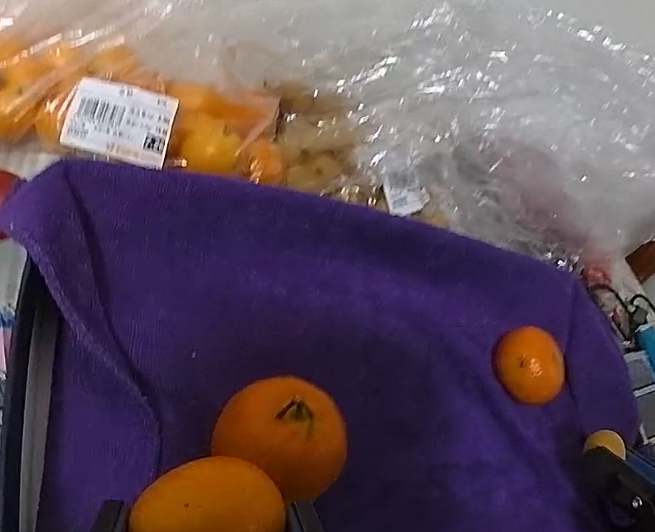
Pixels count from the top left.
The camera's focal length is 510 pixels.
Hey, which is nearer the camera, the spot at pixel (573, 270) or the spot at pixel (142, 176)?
spot at pixel (142, 176)
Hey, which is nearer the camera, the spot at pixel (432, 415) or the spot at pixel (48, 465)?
spot at pixel (48, 465)
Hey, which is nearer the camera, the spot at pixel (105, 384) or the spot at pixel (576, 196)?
spot at pixel (105, 384)
